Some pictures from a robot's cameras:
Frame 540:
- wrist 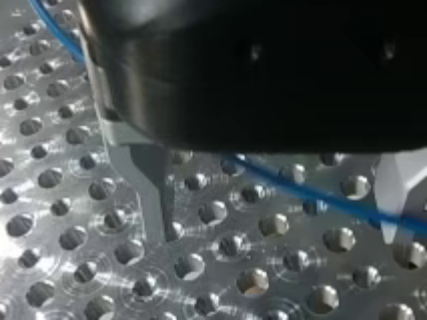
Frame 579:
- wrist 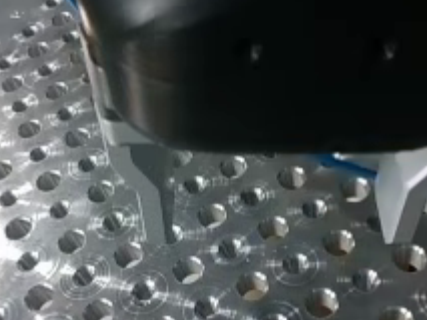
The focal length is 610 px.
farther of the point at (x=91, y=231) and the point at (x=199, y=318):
the point at (x=91, y=231)
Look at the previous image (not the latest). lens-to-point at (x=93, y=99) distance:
23.3 cm
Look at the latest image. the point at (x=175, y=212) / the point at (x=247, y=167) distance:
2.8 cm
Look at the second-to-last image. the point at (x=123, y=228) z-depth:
19.2 cm
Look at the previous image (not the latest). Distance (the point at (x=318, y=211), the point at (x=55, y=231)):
8.4 cm
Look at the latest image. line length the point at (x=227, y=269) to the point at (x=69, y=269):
4.9 cm
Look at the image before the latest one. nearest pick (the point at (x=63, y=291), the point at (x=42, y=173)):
the point at (x=63, y=291)
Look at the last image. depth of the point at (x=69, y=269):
18.6 cm
